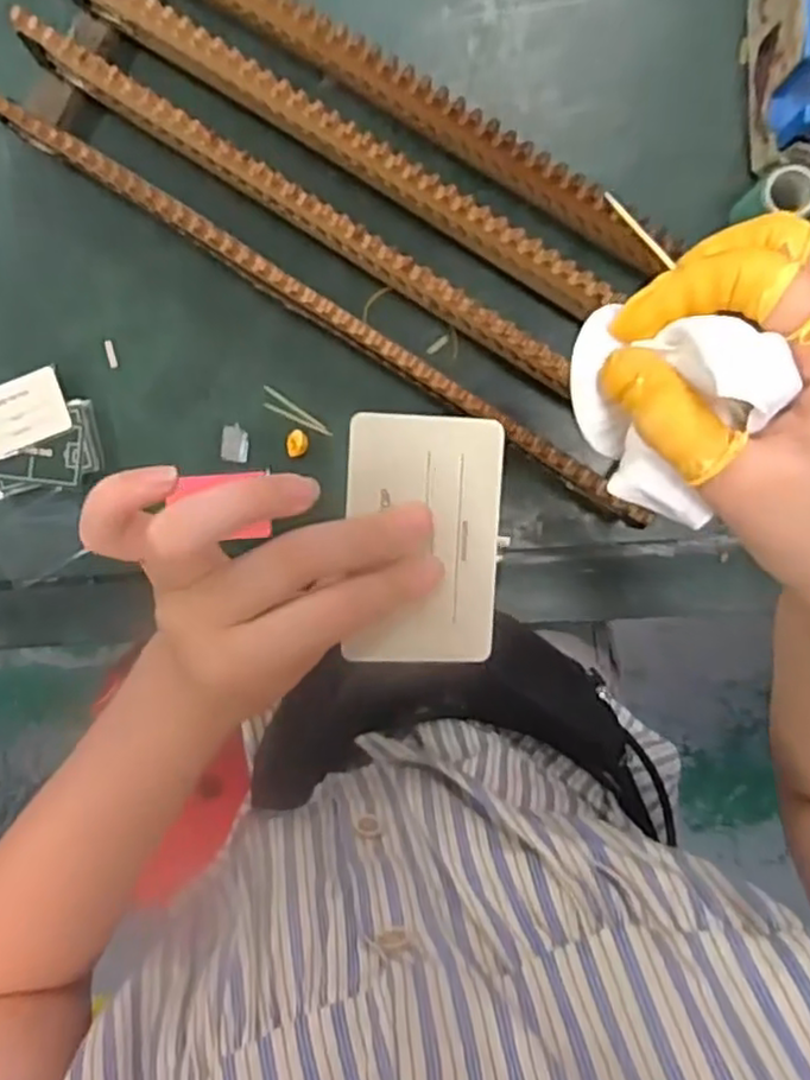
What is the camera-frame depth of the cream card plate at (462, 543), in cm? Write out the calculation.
Edges: (428, 416), (415, 662)
True size parallel to the image plane ~ 8.5 cm
Apparent size = sqrt((428 - 415)**2 + (662 - 416)**2) = 246 px
Focal length ~ 790 px
Distance from the camera = focal length * true size / apparent size = 790 * 8.5 / 246 = 27.3 cm
